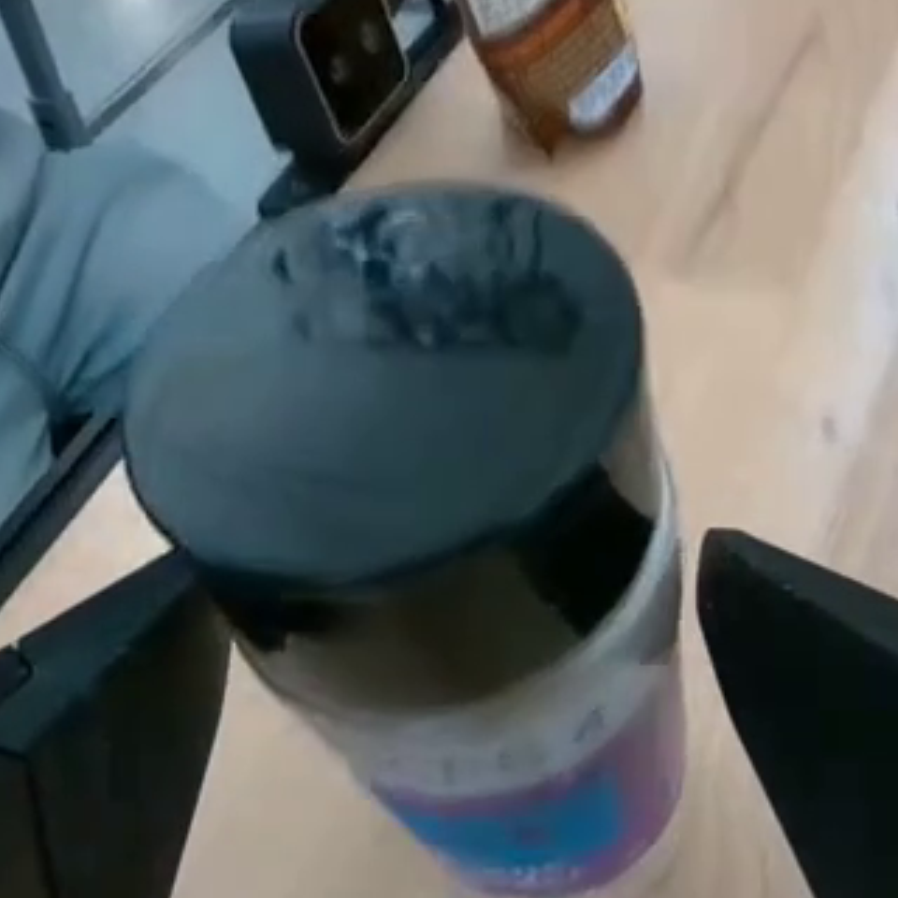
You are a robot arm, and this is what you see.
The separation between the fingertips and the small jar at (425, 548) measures 49 mm.
